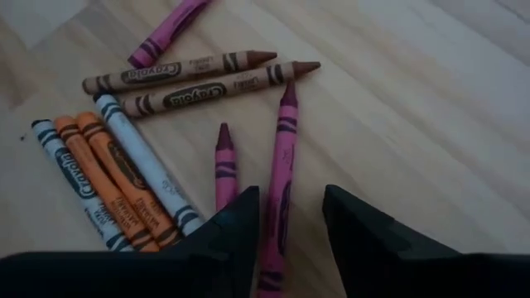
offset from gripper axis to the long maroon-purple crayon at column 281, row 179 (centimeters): 0.5 left / 0.8 up
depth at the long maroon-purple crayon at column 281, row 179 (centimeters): 10.6
